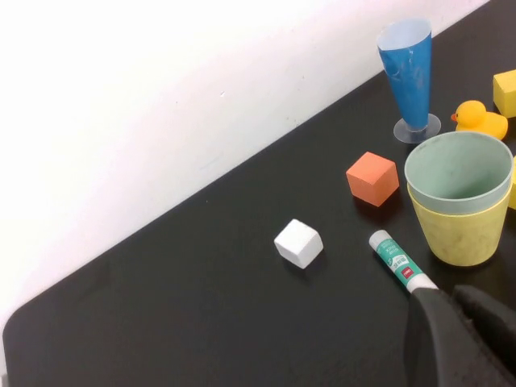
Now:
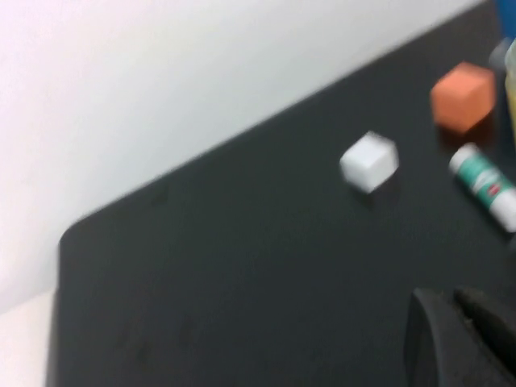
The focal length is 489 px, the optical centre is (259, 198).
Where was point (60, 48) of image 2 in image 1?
out of view
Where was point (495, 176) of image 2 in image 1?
[407, 260]
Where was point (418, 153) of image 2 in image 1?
[341, 229]
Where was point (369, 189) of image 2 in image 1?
[303, 266]
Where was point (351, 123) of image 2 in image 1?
[279, 195]
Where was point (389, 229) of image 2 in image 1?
[322, 309]
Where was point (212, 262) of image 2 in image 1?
[162, 351]
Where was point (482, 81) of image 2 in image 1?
[387, 167]
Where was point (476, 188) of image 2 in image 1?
[393, 267]
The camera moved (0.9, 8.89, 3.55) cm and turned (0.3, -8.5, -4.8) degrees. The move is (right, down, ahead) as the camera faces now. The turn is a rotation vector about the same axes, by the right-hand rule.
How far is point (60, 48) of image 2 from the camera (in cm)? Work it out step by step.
Match in image 1: out of view, so can't triangulate
Estimated depth: about 49.1 cm
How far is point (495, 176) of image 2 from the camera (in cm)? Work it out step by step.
Match in image 1: (407, 260)
Lens distortion: small
Corrected for the turn = (407, 260) rotated by (-0.3, 8.5, 4.8) degrees = (484, 282)
Parallax in y = 282 - 176 = 106 px
Pixels from centre = 282 - 198 = 84 px
Depth = (focal length * move down - pixels from centre * move ahead) / parallax = (489 * 8.89 - 84 * 3.55) / 106 = (4347.21 - 298.2) / 106 = 4049.01 / 106 = 38.2 cm
